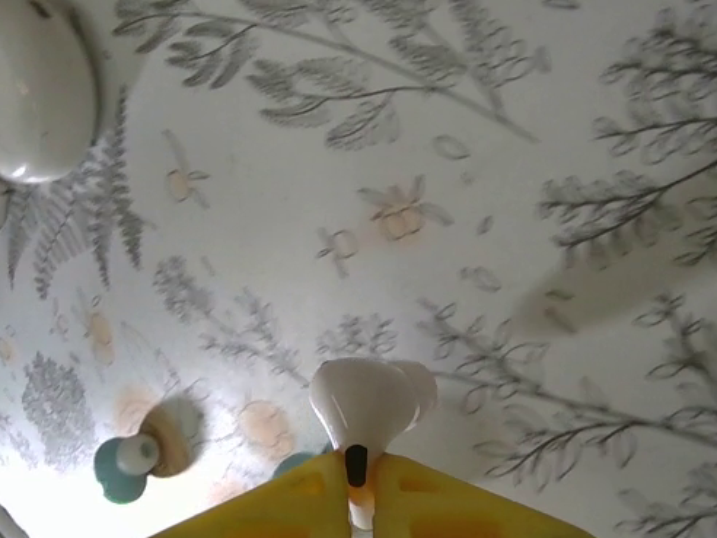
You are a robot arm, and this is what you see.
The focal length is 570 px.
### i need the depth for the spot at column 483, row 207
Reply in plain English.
The spot at column 483, row 207 sits about 9.8 centimeters away.

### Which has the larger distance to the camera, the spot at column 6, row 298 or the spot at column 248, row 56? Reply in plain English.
That would be the spot at column 6, row 298.

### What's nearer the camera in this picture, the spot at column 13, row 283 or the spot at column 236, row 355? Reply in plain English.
Looks like the spot at column 236, row 355.

